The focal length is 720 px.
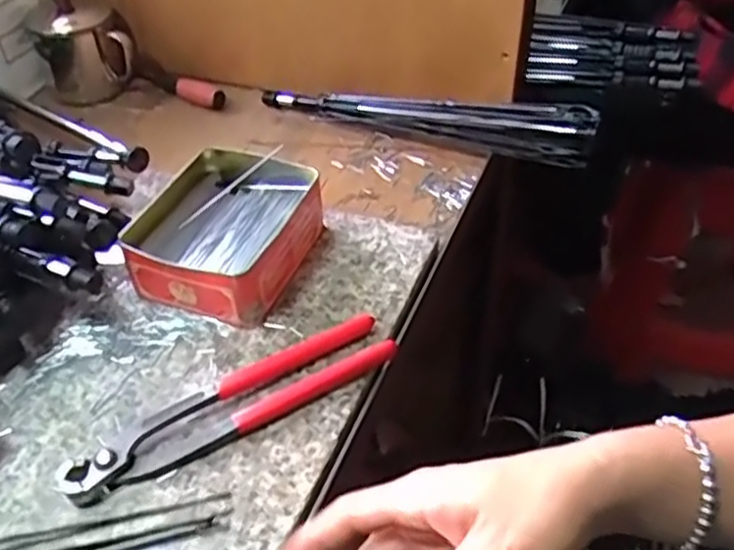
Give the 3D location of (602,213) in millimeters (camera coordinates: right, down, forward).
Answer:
(443, -115, 1356)

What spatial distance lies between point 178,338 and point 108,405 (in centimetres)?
6.0

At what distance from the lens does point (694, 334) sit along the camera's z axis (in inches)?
56.72

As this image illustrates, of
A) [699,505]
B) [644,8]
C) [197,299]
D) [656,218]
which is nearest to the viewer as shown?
[699,505]

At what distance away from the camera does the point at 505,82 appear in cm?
61.7

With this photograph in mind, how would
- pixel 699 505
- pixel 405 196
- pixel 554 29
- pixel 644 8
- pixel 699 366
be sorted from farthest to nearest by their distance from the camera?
pixel 699 366 > pixel 644 8 > pixel 554 29 > pixel 405 196 > pixel 699 505

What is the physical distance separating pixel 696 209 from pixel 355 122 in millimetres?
825

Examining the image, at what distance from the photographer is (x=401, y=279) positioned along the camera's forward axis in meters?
0.499

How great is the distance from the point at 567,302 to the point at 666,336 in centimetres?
20.7

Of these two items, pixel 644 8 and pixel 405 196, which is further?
pixel 644 8

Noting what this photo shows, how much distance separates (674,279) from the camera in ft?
4.882

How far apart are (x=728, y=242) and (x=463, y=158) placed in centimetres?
95.2

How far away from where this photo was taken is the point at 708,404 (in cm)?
113.3

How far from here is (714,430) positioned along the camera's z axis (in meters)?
0.340

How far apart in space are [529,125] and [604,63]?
12.1 cm

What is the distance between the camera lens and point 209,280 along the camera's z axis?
0.444m

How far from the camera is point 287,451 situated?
404 millimetres

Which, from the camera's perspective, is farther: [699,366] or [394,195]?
[699,366]

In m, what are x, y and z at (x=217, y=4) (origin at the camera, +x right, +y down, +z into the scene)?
(-0.145, -0.261, 0.698)

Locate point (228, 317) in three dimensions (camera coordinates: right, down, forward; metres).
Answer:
(-0.090, 0.028, 0.467)

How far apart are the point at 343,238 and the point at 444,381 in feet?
1.910

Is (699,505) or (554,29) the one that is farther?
(554,29)

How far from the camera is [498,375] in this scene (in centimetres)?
111.4
